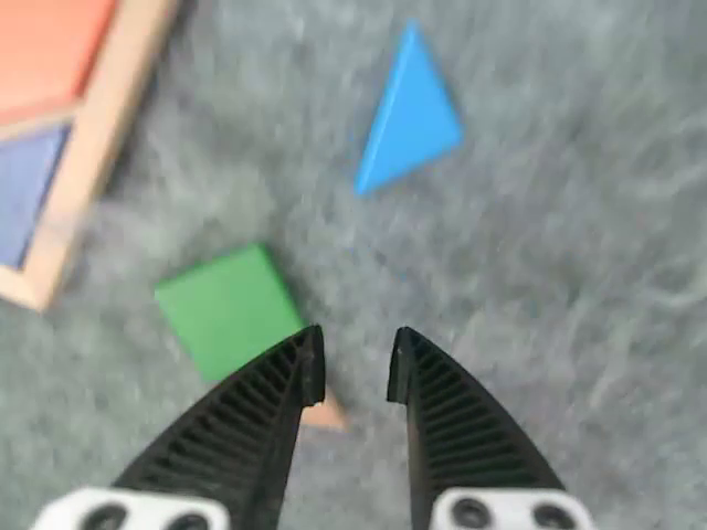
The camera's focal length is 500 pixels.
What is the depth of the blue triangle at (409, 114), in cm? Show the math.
Physical span ≈ 2.3 cm
Edge pixels: (380, 105), (461, 132)
Span in the image = √((461 - 380)² + (132 - 105)²) = 85 px
Depth = focal length × physical span / span in the image = 500 × 2.3 / 85 = 13.5 cm
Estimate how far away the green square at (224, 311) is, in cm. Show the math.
Physical span ≈ 3.6 cm
Edge pixels: (178, 337), (281, 280)
Span in the image = √((281 - 178)² + (337 - 280)²) = 118 px
Depth = focal length × physical span / span in the image = 500 × 3.6 / 118 = 15.3 cm
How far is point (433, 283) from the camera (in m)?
0.157
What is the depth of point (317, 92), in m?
0.137
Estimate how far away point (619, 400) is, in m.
0.173
